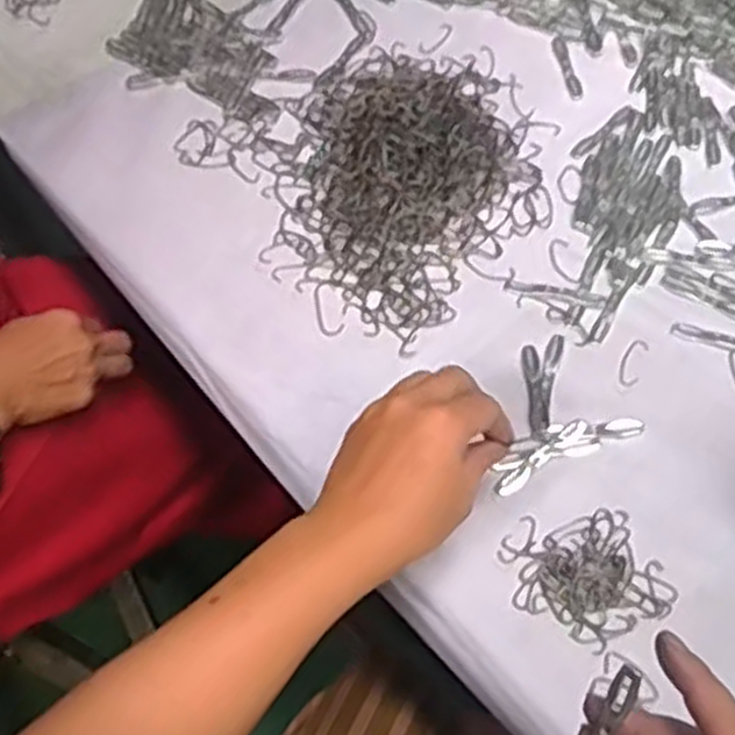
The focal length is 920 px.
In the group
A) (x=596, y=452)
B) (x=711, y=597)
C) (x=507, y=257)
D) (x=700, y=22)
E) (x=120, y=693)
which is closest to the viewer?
(x=120, y=693)

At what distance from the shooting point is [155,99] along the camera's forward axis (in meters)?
0.761

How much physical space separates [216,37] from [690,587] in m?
0.563

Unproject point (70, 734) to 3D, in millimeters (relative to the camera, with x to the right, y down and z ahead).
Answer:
(-118, 150, 385)

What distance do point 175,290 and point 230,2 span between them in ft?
0.915

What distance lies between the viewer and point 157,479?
76.5cm

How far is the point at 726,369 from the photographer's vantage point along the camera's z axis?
0.580m

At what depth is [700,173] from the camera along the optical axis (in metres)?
0.670

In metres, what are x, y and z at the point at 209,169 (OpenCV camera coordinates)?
(-0.110, -0.143, 0.719)

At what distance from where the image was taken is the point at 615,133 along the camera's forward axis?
700mm

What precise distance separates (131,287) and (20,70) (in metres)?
0.231

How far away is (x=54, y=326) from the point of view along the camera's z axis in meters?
0.683

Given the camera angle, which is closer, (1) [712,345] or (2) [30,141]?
(1) [712,345]

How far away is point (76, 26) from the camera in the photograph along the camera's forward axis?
2.674ft

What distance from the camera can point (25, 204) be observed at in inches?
36.31

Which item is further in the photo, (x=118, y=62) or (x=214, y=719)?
(x=118, y=62)

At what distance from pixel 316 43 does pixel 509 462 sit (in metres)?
0.403

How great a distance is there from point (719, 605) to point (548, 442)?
0.143 metres

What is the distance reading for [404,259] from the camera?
2.142 feet

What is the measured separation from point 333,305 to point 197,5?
0.318 metres

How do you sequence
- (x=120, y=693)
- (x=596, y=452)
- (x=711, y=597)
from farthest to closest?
(x=596, y=452) → (x=711, y=597) → (x=120, y=693)

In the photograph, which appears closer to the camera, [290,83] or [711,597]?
[711,597]

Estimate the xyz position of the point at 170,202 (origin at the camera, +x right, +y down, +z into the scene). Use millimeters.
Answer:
(-136, -116, 711)
